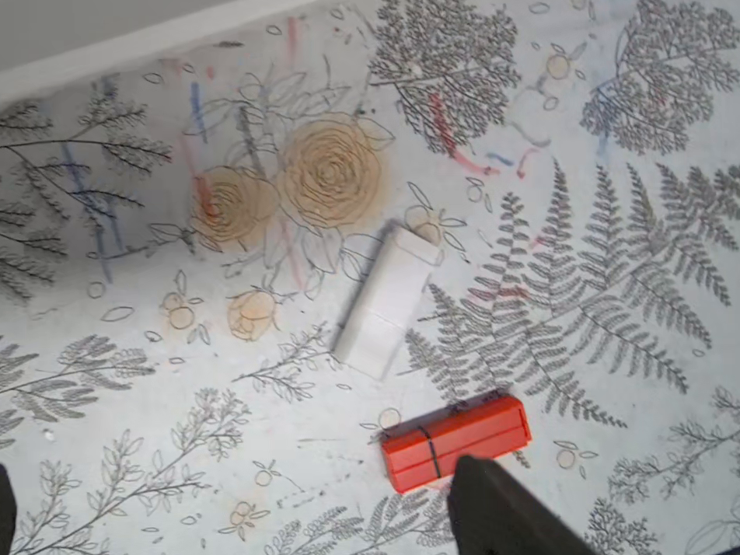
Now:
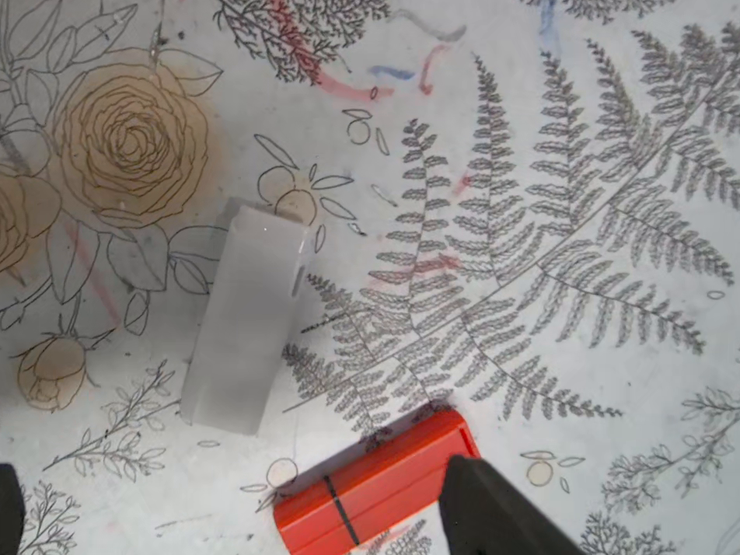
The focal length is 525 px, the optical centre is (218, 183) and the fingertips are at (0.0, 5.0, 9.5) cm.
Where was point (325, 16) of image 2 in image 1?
[463, 116]
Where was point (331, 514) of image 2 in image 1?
[424, 451]
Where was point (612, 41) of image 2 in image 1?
[642, 167]
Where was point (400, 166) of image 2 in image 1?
[498, 221]
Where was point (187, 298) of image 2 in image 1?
[347, 281]
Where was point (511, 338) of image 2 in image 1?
[557, 355]
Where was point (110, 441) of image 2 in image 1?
[279, 371]
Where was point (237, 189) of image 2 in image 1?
[392, 215]
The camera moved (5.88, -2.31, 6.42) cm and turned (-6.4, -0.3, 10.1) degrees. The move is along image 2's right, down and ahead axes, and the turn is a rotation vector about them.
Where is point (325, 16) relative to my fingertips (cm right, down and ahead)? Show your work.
In image 1: (463, 116)
Lens distortion: small
Without the rotation = (463, 116) rotated by (6.4, 0.3, -10.1) degrees = (451, 12)
Disparity in x = 451 − 325 = 126 px
Pixels from centre = 451 − 218 = 233 px
Depth = (focal length × move right − pixels from centre × move ahead) / disparity = (525 × 5.88 − 233 × 6.42) / 126 = (3087 − 1495.86) / 126 = 1591.14 / 126 = 12.6 cm
Right of the camera ≈ 2.6 cm
Down from the camera ≈ -3.8 cm
From the fingertips = (right, down, depth) − fingertips = (2.6, -3.8, 12.6) − (0.0, 5.0, 9.5) = (2.6, -8.8, 3.1) cm
Between the fingers? no
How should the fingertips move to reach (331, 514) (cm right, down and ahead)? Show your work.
In image 1: (424, 451)
Lens distortion: small
Without the rotation = (424, 451) rotated by (6.4, 0.3, -10.1) degrees = (455, 344)
Disparity in y = 344 − 514 = -170 px
Pixels from centre = 344 − 183 = 161 px
Depth = (focal length × move down − pixels from centre × move ahead) / disparity = (525 × (-2.31) − 161 × 6.42) / (-170) = (-1212.75 − 1033.62) / (-170) = -2246.37 / (-170) = 13.2 cm
Right of the camera ≈ 2.8 cm
Down from the camera ≈ 7.8 cm
From the fingertips = (right, down, depth) − fingertips = (2.8, 7.8, 13.2) − (0.0, 5.0, 9.5) = (2.8, 2.8, 3.7) cm
Between the fingers? no
